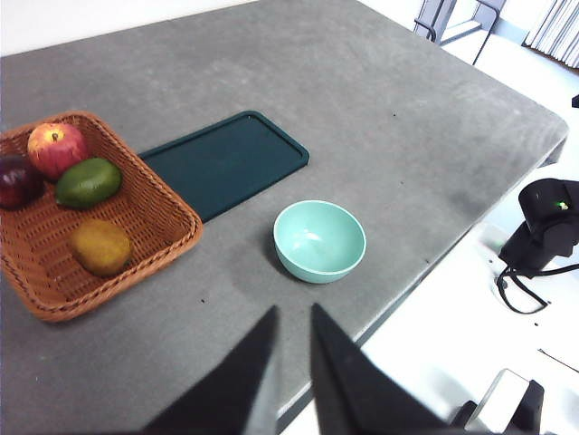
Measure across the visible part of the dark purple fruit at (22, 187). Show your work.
Actual span ≈ 6.2 cm
Edges: (22, 156), (22, 206)
Span in pixels = 206 - 156 = 50 px
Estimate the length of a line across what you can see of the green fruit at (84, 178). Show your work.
Actual span ≈ 5.4 cm
Edges: (77, 164), (97, 203)
Span in pixels = sqrt((97 - 77)^2 + (203 - 164)^2) = 44 px
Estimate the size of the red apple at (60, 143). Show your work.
Actual span ≈ 7.1 cm
Edges: (32, 164), (79, 130)
Span in pixels = sqrt((79 - 32)^2 + (164 - 130)^2) = 58 px
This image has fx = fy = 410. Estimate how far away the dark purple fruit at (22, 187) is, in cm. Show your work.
Depth = focal length * actual span / span in pixels = 410 * 6.2 / 50 = 50.8 cm
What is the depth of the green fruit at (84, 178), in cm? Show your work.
Depth = focal length * actual span / span in pixels = 410 * 5.4 / 44 = 50.3 cm
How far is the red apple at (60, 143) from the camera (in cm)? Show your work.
Depth = focal length * actual span / span in pixels = 410 * 7.1 / 58 = 50.2 cm
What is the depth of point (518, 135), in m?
0.862
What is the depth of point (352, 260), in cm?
52.4
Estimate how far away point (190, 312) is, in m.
0.484
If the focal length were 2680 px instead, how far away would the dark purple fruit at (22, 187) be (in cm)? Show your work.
Depth = focal length * actual span / span in pixels = 2680 * 6.2 / 50 = 332.3 cm
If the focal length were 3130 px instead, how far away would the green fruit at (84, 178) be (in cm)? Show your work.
Depth = focal length * actual span / span in pixels = 3130 * 5.4 / 44 = 384.1 cm
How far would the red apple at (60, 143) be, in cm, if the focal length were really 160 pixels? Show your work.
Depth = focal length * actual span / span in pixels = 160 * 7.1 / 58 = 19.6 cm
